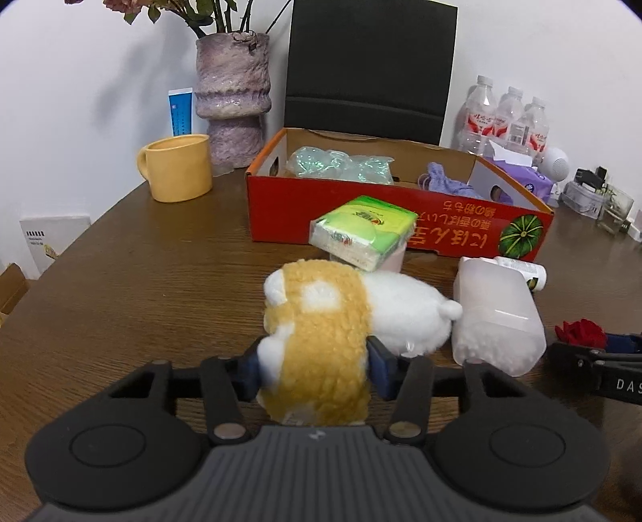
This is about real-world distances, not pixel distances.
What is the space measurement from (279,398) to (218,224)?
0.826 feet

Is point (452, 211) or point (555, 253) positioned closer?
point (452, 211)

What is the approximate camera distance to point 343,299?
147 millimetres

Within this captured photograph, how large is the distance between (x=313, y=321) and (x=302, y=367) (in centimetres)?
2.3

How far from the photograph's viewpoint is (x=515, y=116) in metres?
0.456

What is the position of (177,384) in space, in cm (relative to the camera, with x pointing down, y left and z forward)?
(3.8, 4.7, 8.8)

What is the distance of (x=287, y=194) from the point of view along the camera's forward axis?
0.851 feet

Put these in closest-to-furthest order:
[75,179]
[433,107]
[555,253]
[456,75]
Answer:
[555,253] → [433,107] → [456,75] → [75,179]

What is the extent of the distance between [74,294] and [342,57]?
46.0cm

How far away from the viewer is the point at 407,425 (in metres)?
0.062

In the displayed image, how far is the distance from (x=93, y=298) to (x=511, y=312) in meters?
0.332

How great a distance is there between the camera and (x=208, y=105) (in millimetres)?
407

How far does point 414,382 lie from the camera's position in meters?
0.083

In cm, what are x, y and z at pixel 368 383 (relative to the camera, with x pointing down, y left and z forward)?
(5.0, -2.2, 12.5)

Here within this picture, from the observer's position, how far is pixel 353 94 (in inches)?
15.79

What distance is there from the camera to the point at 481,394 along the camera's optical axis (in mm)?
69

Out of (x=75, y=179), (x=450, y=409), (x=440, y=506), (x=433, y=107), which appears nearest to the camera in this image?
(x=440, y=506)

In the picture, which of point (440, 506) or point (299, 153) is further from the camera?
point (299, 153)

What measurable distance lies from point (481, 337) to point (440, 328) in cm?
3.0

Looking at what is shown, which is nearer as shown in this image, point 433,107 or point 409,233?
point 409,233

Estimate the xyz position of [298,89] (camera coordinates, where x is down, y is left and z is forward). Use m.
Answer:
(-0.276, 0.030, 0.399)

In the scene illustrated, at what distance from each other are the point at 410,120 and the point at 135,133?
0.586m

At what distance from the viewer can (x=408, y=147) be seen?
437 millimetres
